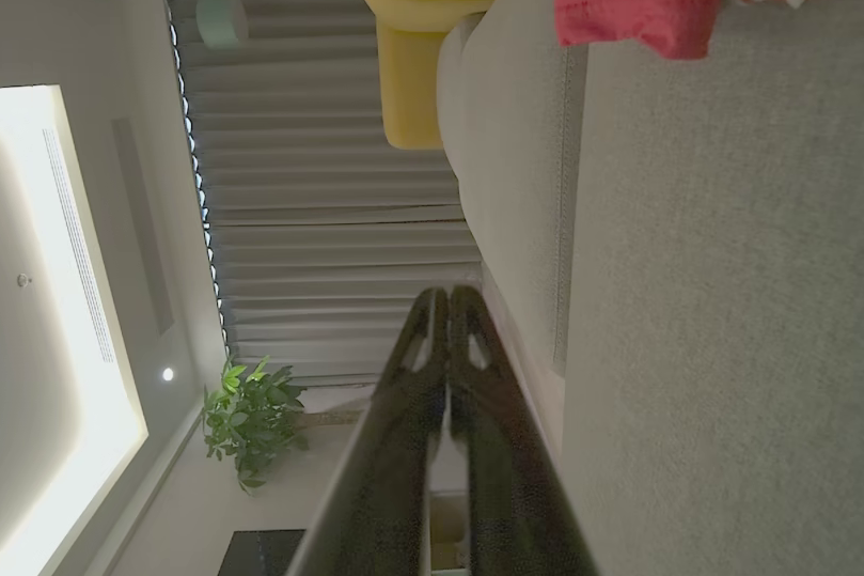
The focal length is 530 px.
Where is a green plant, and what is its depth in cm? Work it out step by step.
Pixel: (251, 409)
Edges: (222, 380), (282, 453)
Span in pixels = √((282 − 222)² + (453 − 380)²) = 94 px
Real span ≈ 62.3 cm
Distance = focal length × real span ÷ span in pixels = 530 × 62.3 ÷ 94 = 351.3 cm
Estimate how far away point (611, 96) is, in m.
0.30
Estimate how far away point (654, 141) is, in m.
0.24
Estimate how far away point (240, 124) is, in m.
3.54
